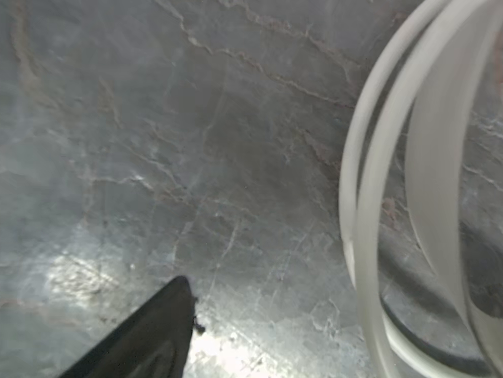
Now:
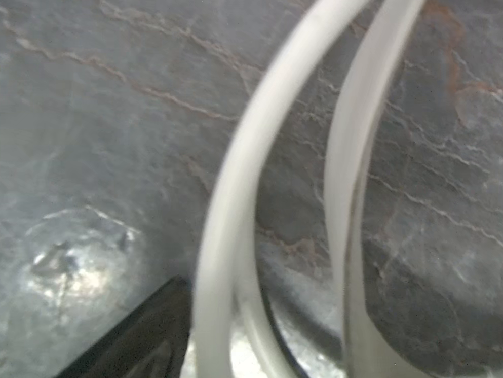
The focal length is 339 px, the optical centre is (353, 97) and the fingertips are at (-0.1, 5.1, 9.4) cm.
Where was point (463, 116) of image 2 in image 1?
out of view
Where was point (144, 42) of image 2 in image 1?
[275, 41]
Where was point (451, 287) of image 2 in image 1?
[496, 242]
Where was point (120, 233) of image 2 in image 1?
[255, 188]
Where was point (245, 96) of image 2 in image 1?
[346, 84]
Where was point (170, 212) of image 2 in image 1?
[291, 172]
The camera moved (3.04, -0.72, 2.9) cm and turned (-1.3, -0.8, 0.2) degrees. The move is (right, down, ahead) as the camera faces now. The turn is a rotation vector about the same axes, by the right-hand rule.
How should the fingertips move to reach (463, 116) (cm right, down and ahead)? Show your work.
In image 1: out of view, so can't triangulate
Depth ≈ 11.8 cm
Right of the camera = (x - centre x) · depth / focal length = (463 - 353) · 11.8 / 339 = 3.8 cm
Down from the camera = (y - centre y) · depth / focal length = (116 - 97) · 11.8 / 339 = 0.7 cm
From the fingertips = (right, down, depth) - fingertips = (3.8, 0.7, 11.8) - (-0.1, 5.1, 9.4) = (3.9, -4.4, 2.4) cm
Would closing now pinch that exact spot? no
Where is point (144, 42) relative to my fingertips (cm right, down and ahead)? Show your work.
In image 1: (275, 41)
Lens distortion: small
Corrected for the turn = (275, 41) rotated by (1.3, 0.8, -0.2) degrees = (279, 34)
Disparity in x = 279 - 144 = 135 px
Pixels from centre = 279 - 353 = -74 px
Depth = (focal length · move right - pixels from centre · move ahead) / disparity = (339 · 3.04 - (-74) · 2.9) / 135 = (1030.56 - (-214.6)) / 135 = 1245.16 / 135 = 9.2 cm
Right of the camera = (x - centre x) · depth / focal length = (144 - 353) · 9.2 / 339 = -5.7 cm
Down from the camera = (y - centre y) · depth / focal length = (42 - 97) · 9.2 / 339 = -1.5 cm
From the fingertips = (right, down, depth) - fingertips = (-5.7, -1.5, 9.2) - (-0.1, 5.1, 9.4) = (-5.6, -6.6, -0.2) cm
Would closing now pinch that exact spot? no
